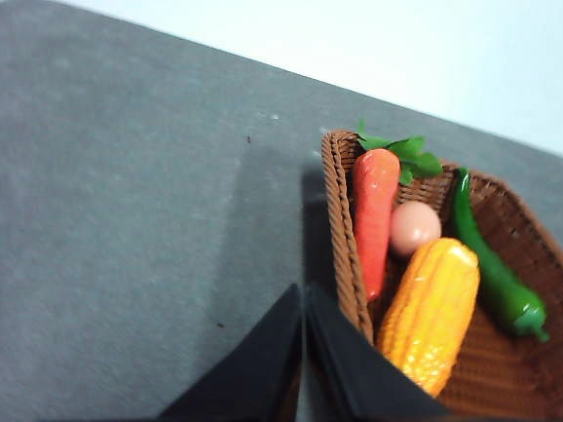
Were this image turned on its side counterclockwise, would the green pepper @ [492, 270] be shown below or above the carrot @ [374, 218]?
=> Above.
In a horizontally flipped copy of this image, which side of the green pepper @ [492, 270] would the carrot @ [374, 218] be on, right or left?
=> Right.
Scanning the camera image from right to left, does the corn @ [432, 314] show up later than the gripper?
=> No.
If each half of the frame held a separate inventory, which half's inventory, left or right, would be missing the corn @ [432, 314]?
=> Left.
